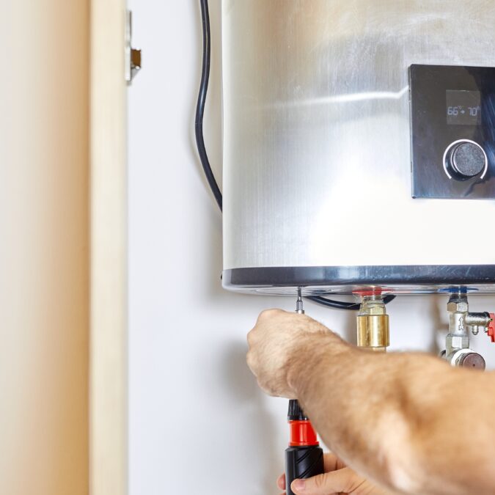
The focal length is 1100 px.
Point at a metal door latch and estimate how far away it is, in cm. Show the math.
Location: (130, 52)
Edges: (129, 10), (131, 82)
Span in pixels = √((131 - 129)² + (82 - 10)²) = 72 px
Actual span ≈ 8.1 cm
Depth = focal length · actual span / span in pixels = 1100 · 8.1 / 72 = 123.8 cm
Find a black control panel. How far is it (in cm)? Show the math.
Location: (462, 131)
Edges: (454, 67), (471, 198)
Span in pixels = √((471 - 454)² + (198 - 67)²) = 132 px
Actual span ≈ 13.5 cm
Depth = focal length · actual span / span in pixels = 1100 · 13.5 / 132 = 112.5 cm
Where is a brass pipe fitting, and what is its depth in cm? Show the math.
Location: (373, 324)
Edges: (370, 295), (375, 350)
Span in pixels = √((375 - 370)² + (350 - 295)²) = 55 px
Actual span ≈ 6.2 cm
Depth = focal length · actual span / span in pixels = 1100 · 6.2 / 55 = 124.0 cm
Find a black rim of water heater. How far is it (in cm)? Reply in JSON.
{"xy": [425, 276], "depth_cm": 110.2}
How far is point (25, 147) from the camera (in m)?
1.283
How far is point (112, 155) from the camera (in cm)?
110.7
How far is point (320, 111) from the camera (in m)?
1.105
